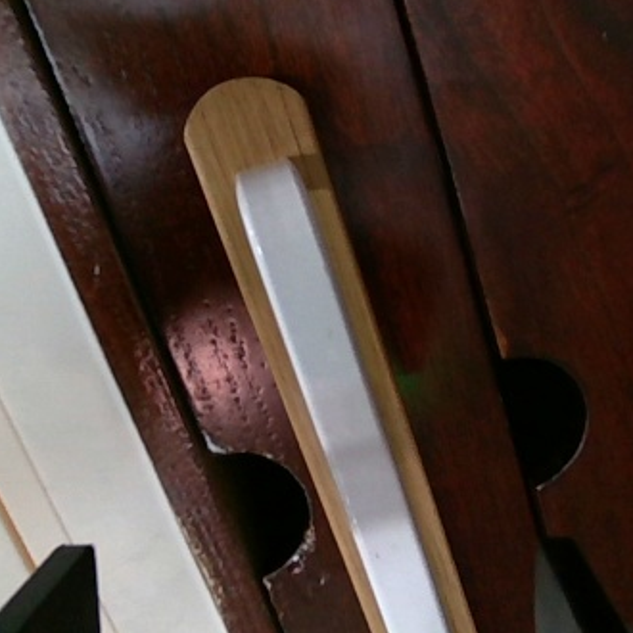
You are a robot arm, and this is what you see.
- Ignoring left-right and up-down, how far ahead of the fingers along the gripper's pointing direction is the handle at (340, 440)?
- About 0.006 meters.
